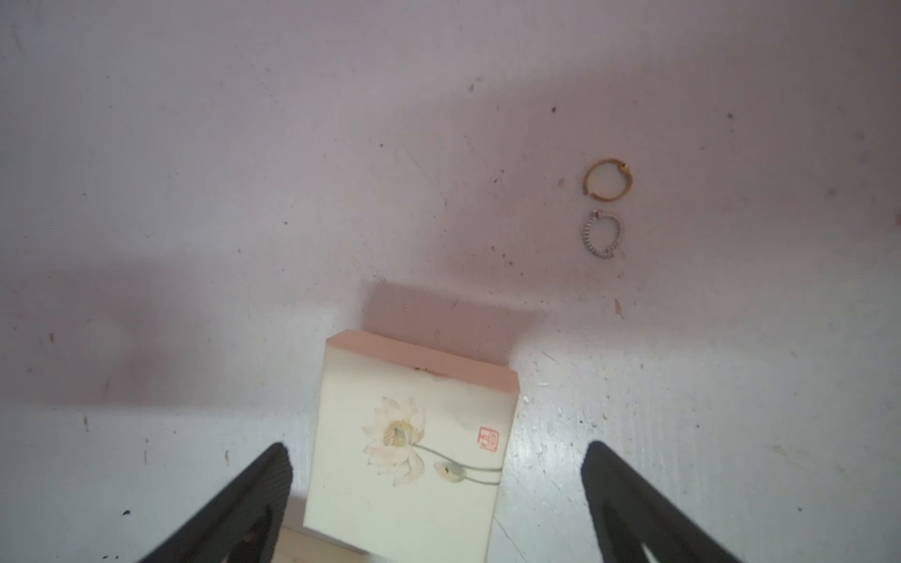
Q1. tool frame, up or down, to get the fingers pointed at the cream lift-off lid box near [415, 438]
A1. down

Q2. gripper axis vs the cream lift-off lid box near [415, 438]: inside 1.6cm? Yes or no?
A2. no

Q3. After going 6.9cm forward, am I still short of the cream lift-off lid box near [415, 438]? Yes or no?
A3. no

